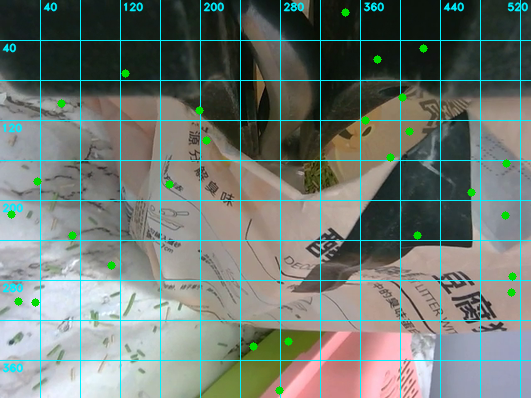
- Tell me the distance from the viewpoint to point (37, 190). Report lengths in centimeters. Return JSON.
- {"estimate_cm": 18.5}
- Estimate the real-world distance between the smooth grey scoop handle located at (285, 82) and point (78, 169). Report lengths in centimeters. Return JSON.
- {"estimate_cm": 17.1}
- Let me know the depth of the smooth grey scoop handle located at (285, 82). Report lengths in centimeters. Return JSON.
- {"estimate_cm": 7.9}
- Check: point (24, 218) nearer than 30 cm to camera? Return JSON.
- {"estimate": true}
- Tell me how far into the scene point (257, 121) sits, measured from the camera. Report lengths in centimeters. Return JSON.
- {"estimate_cm": 11.2}
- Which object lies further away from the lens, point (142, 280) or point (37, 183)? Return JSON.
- {"estimate": "point (142, 280)"}
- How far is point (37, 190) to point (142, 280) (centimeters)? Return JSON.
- {"estimate_cm": 8.8}
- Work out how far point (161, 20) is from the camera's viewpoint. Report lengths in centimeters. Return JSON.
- {"estimate_cm": 3.4}
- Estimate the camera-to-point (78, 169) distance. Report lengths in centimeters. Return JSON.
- {"estimate_cm": 20.0}
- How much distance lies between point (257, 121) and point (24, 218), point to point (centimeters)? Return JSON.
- {"estimate_cm": 15.3}
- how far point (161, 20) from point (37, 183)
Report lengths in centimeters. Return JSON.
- {"estimate_cm": 19.2}
